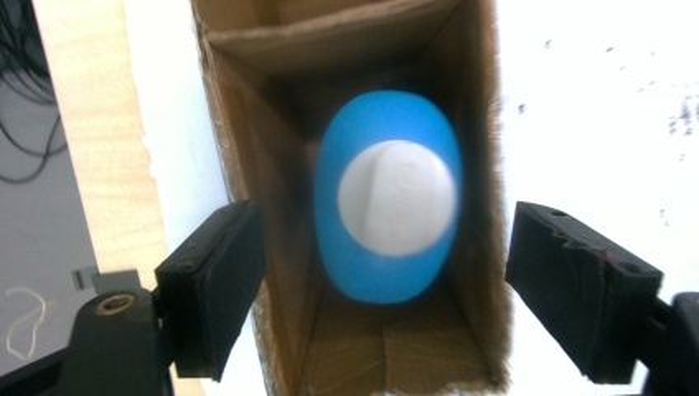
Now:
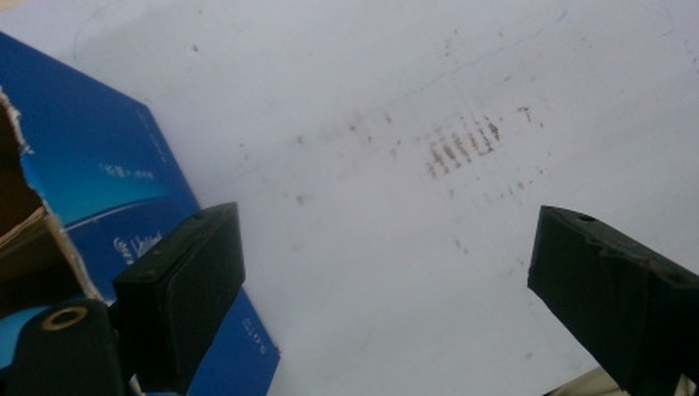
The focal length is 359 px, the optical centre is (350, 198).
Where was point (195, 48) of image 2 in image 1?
out of view
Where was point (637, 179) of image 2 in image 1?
out of view
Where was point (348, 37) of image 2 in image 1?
out of view
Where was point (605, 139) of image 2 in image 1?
out of view
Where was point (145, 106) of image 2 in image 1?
out of view
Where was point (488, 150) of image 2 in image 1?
out of view
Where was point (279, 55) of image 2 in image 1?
out of view
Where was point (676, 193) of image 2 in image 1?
out of view
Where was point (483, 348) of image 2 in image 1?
hidden
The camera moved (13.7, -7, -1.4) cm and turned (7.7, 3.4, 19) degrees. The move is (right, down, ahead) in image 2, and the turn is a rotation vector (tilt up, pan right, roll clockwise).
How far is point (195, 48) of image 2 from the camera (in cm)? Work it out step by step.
In image 1: out of view, so can't triangulate
Depth ≈ 30.5 cm
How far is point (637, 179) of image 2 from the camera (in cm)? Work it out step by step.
In image 1: out of view, so can't triangulate
Depth ≈ 32.5 cm
